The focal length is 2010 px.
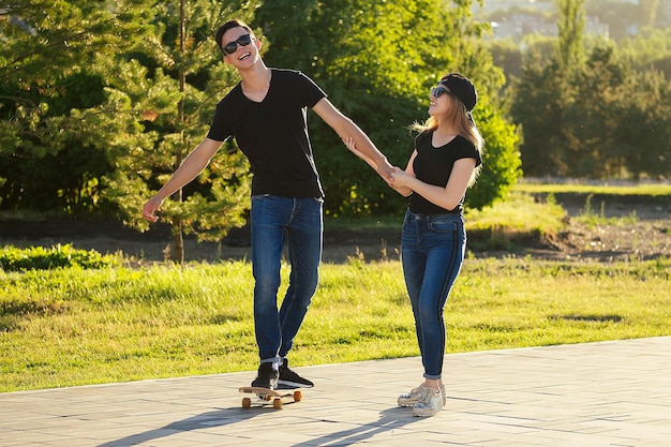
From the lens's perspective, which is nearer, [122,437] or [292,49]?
[122,437]

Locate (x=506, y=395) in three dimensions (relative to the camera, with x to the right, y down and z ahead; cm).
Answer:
(98, 98, 1152)

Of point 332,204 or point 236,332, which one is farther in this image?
point 332,204

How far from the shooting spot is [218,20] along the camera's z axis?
87.3 ft

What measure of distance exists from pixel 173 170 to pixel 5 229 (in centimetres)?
1277

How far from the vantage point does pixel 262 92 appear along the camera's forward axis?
11293 millimetres

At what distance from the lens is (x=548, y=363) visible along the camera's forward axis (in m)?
14.0

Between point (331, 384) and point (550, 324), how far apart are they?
7.65 metres

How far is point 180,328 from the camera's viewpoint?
61.7 ft

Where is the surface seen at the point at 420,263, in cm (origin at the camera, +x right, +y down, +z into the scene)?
(47, 22, 1118)

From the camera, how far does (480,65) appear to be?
7207 cm

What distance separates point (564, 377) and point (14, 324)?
310 inches

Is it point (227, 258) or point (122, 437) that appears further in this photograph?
point (227, 258)

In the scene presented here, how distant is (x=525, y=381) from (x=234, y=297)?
370 inches

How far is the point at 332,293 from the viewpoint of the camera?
2269 cm

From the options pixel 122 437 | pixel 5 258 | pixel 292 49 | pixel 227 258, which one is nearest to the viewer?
pixel 122 437

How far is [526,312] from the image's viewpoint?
21.2 m

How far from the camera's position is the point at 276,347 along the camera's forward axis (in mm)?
11236

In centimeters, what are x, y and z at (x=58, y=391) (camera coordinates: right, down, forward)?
(-167, 102, 1211)

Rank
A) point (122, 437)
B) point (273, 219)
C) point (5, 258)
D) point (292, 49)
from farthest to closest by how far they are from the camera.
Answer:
point (292, 49) → point (5, 258) → point (273, 219) → point (122, 437)

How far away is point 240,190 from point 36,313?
704 centimetres

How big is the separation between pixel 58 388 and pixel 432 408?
2921 millimetres

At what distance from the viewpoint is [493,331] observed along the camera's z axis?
18799mm
